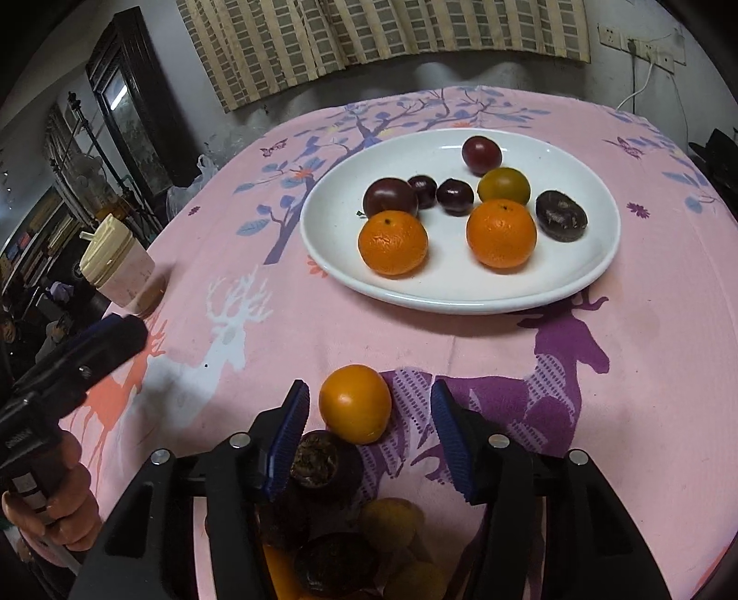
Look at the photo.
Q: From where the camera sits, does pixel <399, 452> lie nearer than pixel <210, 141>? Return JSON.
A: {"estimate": true}
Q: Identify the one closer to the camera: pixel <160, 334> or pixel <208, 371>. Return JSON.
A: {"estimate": "pixel <208, 371>"}
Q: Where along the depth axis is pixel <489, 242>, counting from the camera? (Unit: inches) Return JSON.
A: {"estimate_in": 5.9}
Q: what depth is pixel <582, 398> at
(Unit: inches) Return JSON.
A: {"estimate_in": 4.5}
